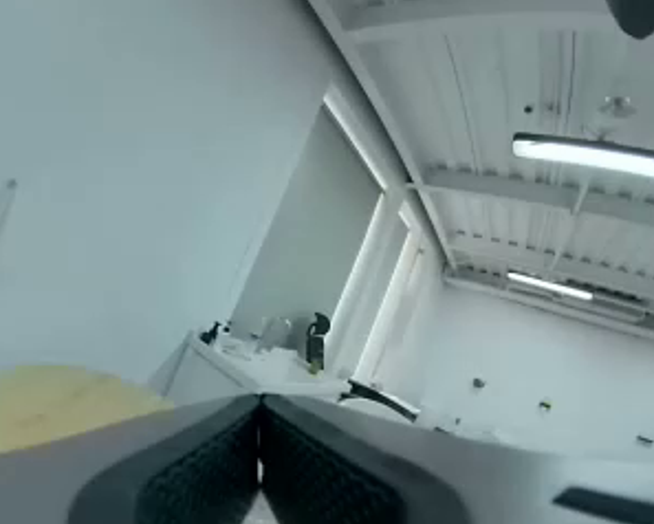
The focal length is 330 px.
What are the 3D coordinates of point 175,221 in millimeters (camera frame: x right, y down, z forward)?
(-631, -167, 1282)

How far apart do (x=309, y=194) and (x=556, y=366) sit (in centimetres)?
470.1

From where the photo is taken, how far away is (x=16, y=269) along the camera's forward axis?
2.624 ft

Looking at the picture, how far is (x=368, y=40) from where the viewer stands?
166.7cm

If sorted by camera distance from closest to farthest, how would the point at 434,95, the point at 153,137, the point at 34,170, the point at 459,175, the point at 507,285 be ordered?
the point at 34,170
the point at 153,137
the point at 434,95
the point at 459,175
the point at 507,285

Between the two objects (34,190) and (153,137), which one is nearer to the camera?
(34,190)

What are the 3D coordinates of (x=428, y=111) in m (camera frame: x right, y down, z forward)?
(0.803, -1.130, 2.404)

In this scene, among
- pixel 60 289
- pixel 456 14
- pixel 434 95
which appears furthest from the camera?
pixel 434 95

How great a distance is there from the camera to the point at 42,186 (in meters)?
0.817

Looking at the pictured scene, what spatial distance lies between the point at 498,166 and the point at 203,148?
8.174 feet

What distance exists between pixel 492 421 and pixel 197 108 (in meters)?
5.493

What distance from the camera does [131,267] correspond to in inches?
45.77

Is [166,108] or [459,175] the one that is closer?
[166,108]

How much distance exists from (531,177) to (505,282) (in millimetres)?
2653

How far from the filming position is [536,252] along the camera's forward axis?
4.039 meters

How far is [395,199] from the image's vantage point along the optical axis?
10.728 feet

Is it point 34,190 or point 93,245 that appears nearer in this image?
point 34,190

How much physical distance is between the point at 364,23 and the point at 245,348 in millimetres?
1922

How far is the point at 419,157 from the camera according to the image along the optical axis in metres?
3.007

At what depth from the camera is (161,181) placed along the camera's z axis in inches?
46.75

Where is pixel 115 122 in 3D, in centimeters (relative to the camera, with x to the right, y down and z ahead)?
(-74.0, -50.0, 96.7)

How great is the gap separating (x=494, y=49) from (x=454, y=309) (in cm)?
432.1

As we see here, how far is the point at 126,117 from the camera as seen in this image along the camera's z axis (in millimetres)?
997
